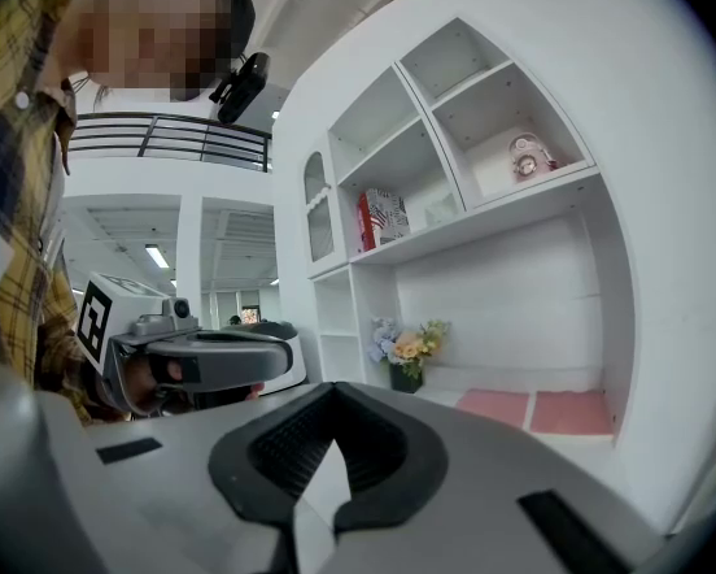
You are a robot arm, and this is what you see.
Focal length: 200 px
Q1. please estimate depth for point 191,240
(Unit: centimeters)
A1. 135.6 cm.

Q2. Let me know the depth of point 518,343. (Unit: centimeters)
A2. Approximately 49.0 cm.

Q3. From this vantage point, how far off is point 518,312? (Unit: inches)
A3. The depth is 19.4 in.

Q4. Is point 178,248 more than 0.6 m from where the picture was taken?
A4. yes

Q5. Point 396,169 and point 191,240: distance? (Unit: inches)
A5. Looks like 69.2 in.

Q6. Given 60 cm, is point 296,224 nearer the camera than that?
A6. no

